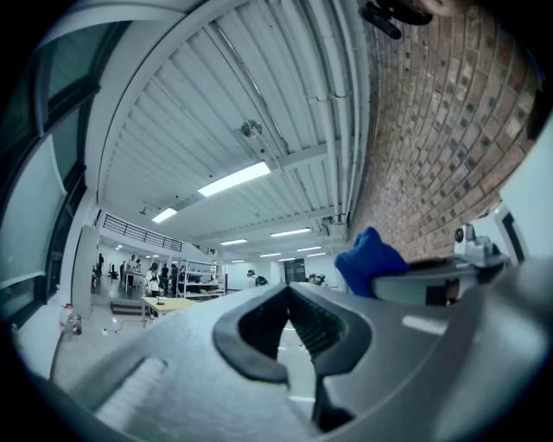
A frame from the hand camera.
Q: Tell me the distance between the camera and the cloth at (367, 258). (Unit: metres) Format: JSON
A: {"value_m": 0.12}
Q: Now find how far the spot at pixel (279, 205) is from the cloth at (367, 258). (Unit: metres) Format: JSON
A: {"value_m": 2.97}
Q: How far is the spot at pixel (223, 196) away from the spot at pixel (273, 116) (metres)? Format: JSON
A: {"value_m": 1.85}
